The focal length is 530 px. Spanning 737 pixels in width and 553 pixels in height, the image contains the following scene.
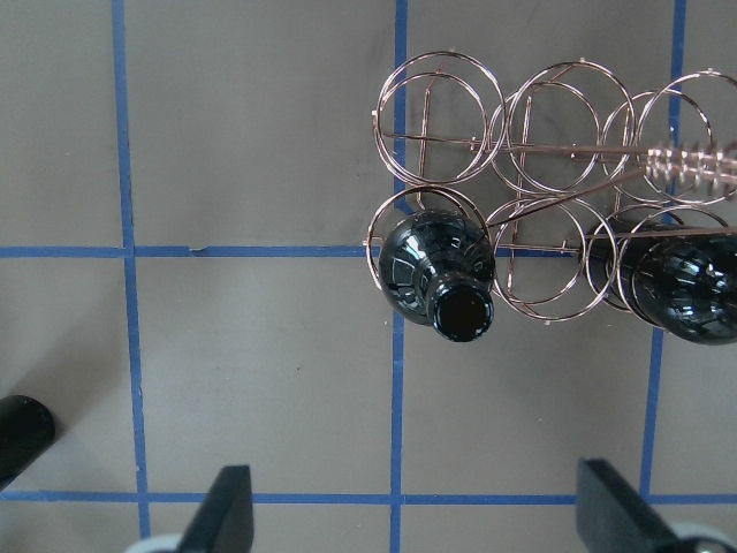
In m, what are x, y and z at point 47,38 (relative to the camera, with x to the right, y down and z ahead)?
(-0.281, -0.201, 0.453)

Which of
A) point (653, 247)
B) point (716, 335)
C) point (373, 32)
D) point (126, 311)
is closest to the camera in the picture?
point (716, 335)

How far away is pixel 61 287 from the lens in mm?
484

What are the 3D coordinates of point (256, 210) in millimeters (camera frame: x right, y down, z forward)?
(-106, -56, 473)

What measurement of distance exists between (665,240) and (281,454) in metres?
0.37

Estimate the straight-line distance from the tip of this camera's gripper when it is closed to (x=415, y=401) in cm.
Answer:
34.3

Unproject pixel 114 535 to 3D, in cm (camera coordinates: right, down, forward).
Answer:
(-25.5, 25.7, 51.8)

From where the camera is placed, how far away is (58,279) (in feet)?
1.58

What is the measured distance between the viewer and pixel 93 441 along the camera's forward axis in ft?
1.66

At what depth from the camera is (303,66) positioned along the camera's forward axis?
1.493 feet

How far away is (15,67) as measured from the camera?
0.46 metres

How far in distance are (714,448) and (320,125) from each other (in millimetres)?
474

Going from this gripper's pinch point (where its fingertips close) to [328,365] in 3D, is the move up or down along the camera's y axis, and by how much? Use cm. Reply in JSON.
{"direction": "down", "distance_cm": 2.6}

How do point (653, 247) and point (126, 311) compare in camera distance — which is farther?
point (126, 311)

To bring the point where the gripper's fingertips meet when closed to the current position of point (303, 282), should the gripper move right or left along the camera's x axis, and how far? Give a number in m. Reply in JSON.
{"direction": "left", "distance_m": 0.076}

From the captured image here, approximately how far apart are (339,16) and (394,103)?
3.34 inches

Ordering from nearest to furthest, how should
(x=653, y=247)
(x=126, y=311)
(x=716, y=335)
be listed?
(x=716, y=335) → (x=653, y=247) → (x=126, y=311)

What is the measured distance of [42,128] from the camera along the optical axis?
0.46 meters

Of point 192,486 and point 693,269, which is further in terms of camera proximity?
point 192,486

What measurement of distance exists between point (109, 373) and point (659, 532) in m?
0.49

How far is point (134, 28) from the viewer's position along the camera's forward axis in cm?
45.1

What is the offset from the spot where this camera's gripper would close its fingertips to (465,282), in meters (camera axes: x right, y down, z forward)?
(0.028, -0.056, 0.067)

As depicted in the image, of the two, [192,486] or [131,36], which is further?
[192,486]

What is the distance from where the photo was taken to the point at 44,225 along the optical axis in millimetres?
476

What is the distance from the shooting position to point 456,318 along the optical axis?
0.23m

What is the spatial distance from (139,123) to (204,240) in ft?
0.37

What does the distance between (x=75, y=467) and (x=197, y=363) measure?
16.1 cm
